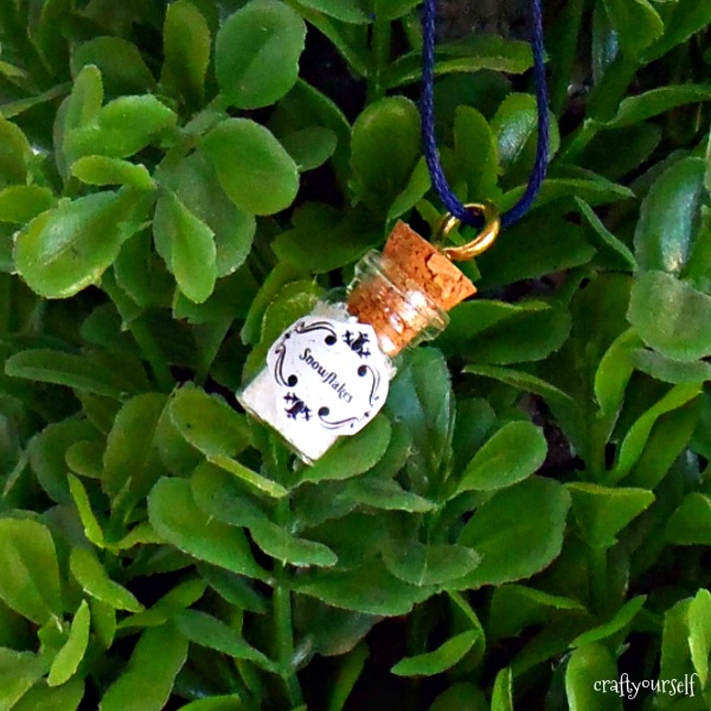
**Let me know the depth of the jar necklace pendant located at 360,339.**
Looks like 15.9 cm.

**If I'm looking through this camera, how far away is the cork stopper?**
It's 15.9 cm away.

**the camera and the gold jump ring less than 11 cm apart?**
No

**Estimate depth: the green leaf located at 463,59.**
Around 16.0 cm.

**How far does the gold jump ring located at 479,239 sit from the white label on jar located at 320,383?**
Straight line: 2.4 cm.

**The green leaf located at 463,59 to the cork stopper located at 407,290, how far?**
It's about 2.7 cm.

**Report the point-to-point distance between the jar necklace pendant located at 360,339 and the spot at 157,296.**
Close to 2.5 cm.

